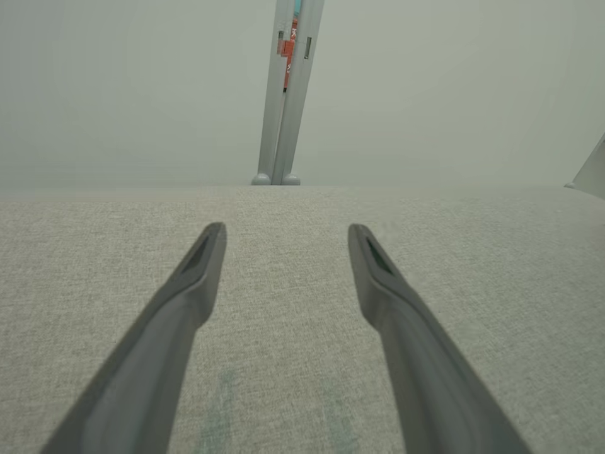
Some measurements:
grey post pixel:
[292, 97]
